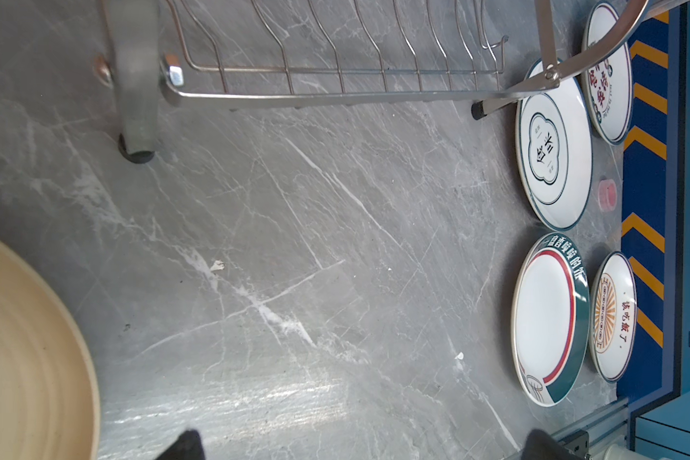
Q1. Pushing the beige plate @ <4, 401> from its left side in the image, would it travel toward the edge or the middle of the photo?
A1. The middle

Q2. Would turning the camera right swing it away from or toward the beige plate @ <4, 401>?
A2. Away from

